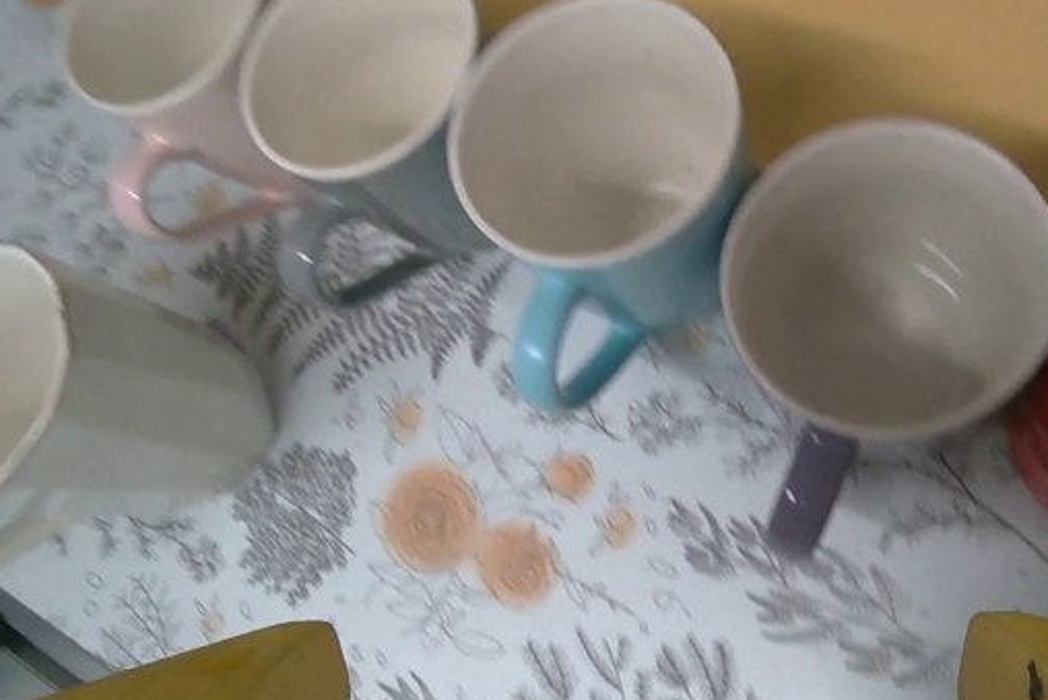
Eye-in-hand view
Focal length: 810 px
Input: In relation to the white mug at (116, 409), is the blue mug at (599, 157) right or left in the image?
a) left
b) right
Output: b
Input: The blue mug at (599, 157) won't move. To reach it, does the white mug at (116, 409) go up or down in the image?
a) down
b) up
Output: b
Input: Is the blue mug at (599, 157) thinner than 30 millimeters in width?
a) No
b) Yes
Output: a
